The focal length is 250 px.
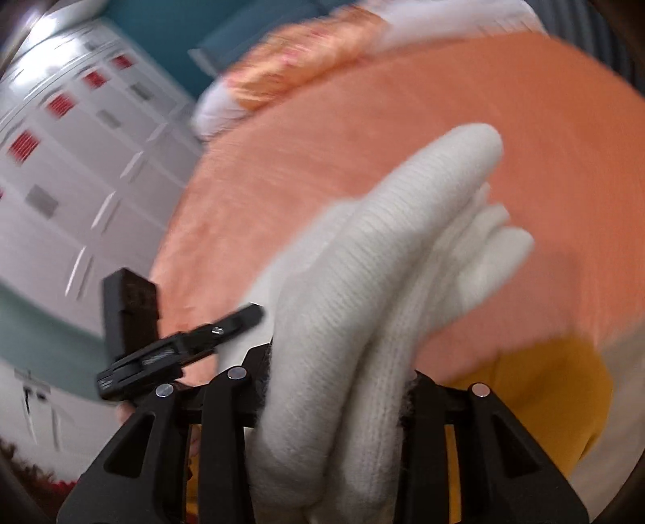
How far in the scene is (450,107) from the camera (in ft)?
1.200

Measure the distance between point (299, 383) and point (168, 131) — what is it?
2082mm

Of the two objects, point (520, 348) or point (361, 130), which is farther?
point (361, 130)

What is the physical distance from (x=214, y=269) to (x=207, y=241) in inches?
4.57

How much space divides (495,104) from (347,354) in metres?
0.517

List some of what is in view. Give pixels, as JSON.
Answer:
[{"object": "yellow sheet", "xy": [544, 395]}]

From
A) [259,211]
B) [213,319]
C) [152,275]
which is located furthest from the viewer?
[152,275]

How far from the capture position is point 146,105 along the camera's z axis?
123.1 cm

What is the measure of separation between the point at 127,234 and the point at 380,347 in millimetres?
1539

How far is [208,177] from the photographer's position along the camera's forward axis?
2.715 ft

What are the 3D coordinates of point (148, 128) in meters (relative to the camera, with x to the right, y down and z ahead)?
(-1.260, -0.963, 1.259)

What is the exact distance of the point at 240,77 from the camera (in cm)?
80.9

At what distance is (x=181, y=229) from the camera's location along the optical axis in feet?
2.391

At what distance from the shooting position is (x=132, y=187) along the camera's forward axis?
44.90 inches

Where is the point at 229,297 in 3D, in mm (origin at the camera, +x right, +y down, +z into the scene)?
(-176, 66, 438)

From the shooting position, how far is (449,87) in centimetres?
39.4

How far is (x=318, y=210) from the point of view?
0.414 metres

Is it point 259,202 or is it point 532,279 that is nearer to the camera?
point 532,279
